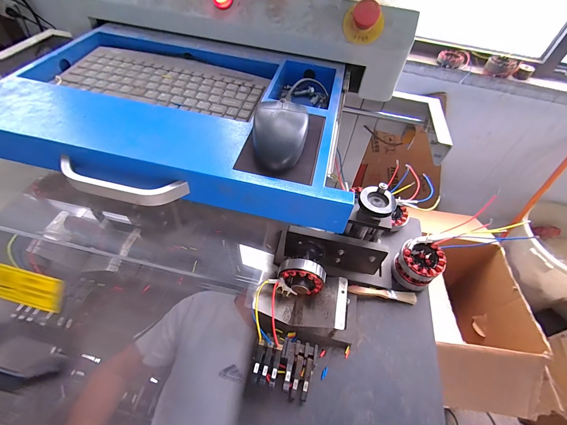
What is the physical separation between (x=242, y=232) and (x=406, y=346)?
0.41 meters

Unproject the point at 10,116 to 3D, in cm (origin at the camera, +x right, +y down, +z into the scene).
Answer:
(-29.3, -10.3, 30.3)

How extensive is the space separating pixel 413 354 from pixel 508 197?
1.20 meters

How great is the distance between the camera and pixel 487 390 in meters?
0.85

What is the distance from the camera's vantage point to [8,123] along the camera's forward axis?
29.6cm

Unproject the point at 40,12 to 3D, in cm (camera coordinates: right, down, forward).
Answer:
(-123.7, -101.8, 144.0)

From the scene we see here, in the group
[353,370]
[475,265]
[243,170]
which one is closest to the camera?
[243,170]

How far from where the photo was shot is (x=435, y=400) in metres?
0.49

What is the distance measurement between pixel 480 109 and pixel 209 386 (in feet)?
4.28

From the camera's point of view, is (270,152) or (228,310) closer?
(270,152)

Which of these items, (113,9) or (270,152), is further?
(113,9)

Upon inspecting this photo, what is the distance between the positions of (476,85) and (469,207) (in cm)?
59.9

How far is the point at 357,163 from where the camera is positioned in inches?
25.76

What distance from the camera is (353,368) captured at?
1.685ft

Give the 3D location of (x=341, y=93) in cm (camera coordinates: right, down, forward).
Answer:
(8.6, -17.6, 41.8)

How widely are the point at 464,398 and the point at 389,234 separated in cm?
59.4

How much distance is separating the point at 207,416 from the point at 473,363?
0.80 metres

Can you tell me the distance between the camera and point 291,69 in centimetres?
45.3

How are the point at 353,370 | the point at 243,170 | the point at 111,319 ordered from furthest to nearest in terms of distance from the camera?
the point at 111,319
the point at 353,370
the point at 243,170

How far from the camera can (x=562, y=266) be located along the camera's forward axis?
3.470ft

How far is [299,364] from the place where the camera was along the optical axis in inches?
19.06

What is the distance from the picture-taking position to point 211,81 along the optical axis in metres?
0.42

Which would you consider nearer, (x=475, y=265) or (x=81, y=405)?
(x=81, y=405)
